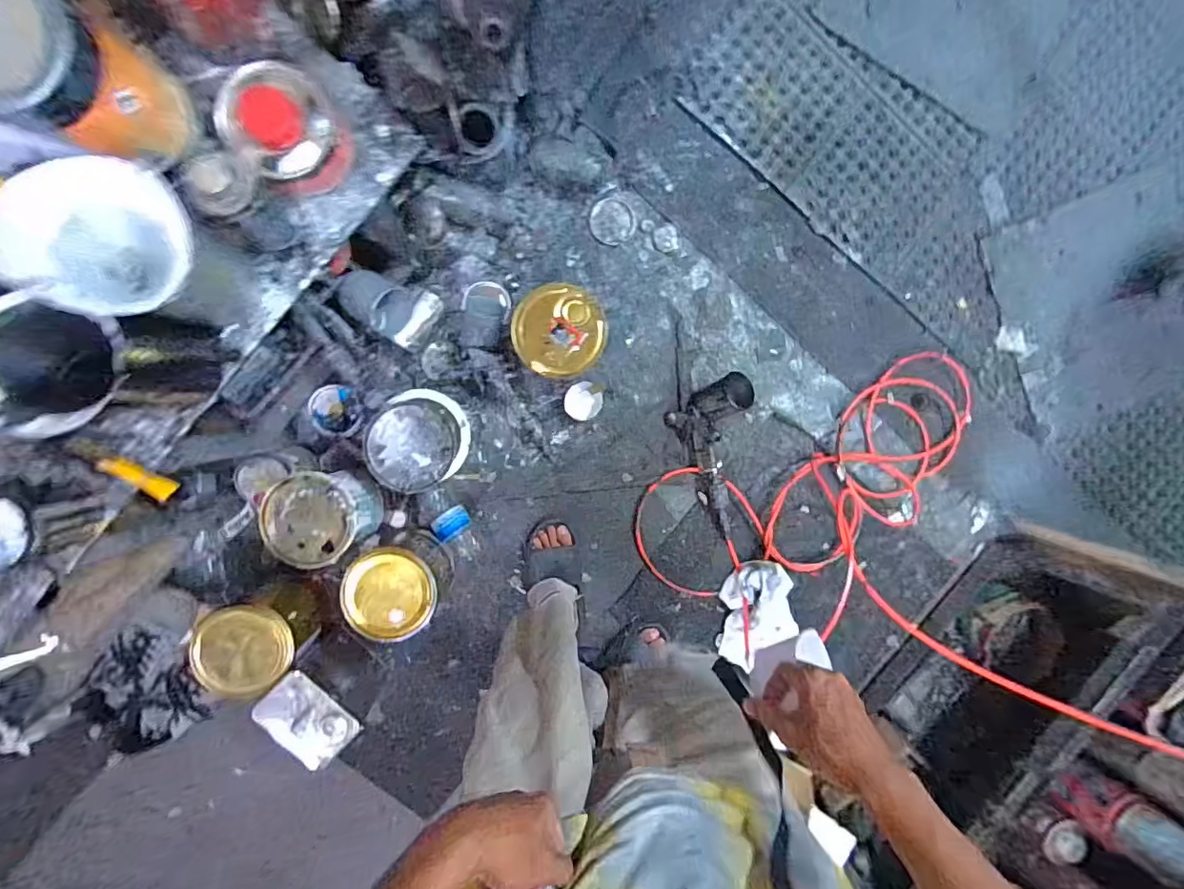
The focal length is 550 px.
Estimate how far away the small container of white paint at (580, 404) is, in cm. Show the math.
Endpoints: (583, 380), (583, 422)
Actual span ≈ 8.6 cm
Span in the image = 422 - 380 = 42 px
Distance from the camera = focal length · actual span / span in the image = 550 · 8.6 / 42 = 112.6 cm
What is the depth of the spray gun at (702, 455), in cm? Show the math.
Endpoints: (667, 411), (729, 539)
Actual span ≈ 29.9 cm
Span in the image = √((729 - 667)² + (539 - 411)²) = 142 px
Distance from the camera = focal length · actual span / span in the image = 550 · 29.9 / 142 = 115.8 cm
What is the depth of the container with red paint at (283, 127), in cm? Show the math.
Endpoints: (227, 76), (345, 177)
Actual span ≈ 15.2 cm
Span in the image = √((345 - 227)² + (177 - 76)²) = 155 px
Distance from the camera = focal length · actual span / span in the image = 550 · 15.2 / 155 = 53.9 cm
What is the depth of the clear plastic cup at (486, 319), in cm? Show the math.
Endpoints: (487, 281), (487, 350)
Actual span ≈ 13.7 cm
Span in the image = 350 - 281 = 69 px
Distance from the camera = focal length · actual span / span in the image = 550 · 13.7 / 69 = 109.2 cm
